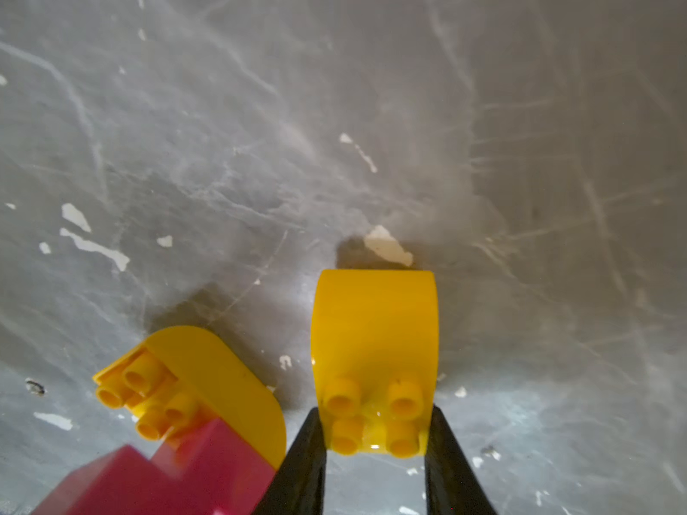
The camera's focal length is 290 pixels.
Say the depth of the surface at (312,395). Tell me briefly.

The surface at (312,395) sits about 4.6 in away.

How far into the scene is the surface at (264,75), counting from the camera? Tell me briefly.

3.0 in, roughly.

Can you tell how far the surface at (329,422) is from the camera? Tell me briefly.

Close to 3.3 in.

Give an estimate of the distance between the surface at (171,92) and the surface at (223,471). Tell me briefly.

~4.0 in

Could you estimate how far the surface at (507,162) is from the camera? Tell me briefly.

Estimated at 2.8 in.

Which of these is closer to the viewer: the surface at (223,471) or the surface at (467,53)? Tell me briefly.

The surface at (467,53), by the look of it.

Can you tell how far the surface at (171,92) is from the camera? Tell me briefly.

3.2 in.

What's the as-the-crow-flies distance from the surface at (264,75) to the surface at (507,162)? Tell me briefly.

It's about 2.6 in.

